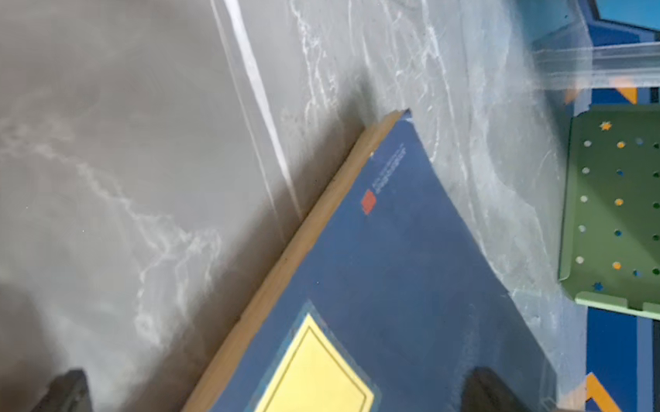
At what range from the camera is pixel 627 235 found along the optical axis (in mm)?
534

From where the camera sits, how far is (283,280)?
14.5 centimetres

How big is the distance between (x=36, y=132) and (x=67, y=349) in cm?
4.1

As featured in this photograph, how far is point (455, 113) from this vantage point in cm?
28.5

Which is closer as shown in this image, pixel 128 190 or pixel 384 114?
pixel 128 190

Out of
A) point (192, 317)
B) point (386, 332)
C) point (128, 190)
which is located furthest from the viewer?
point (386, 332)

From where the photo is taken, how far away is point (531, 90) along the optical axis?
1.407 ft

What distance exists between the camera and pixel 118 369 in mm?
117

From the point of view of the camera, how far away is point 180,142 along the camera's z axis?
124mm

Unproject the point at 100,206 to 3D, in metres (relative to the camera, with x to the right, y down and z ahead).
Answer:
(-0.049, 0.000, 0.108)

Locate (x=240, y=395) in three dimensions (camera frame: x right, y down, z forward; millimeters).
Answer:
(-21, 39, 127)

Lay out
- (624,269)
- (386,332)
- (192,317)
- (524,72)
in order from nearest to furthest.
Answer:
(192,317)
(386,332)
(524,72)
(624,269)

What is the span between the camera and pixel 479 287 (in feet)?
0.742

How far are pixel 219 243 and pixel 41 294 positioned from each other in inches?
1.89

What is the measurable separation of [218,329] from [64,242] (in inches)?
2.04

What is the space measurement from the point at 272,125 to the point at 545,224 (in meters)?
0.388

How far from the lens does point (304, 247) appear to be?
0.151m

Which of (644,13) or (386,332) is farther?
(644,13)

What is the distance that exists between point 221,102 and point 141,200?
0.033 meters

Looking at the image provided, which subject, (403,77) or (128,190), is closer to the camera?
(128,190)

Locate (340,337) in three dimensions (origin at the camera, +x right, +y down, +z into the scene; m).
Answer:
(0.002, 0.033, 0.155)

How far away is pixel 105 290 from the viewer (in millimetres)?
111
